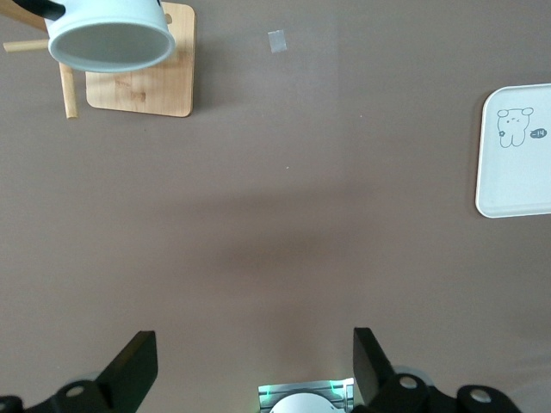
Under 10 cm from my fingertips to the cup at <108, 39>?
[A] No
[B] Yes
A
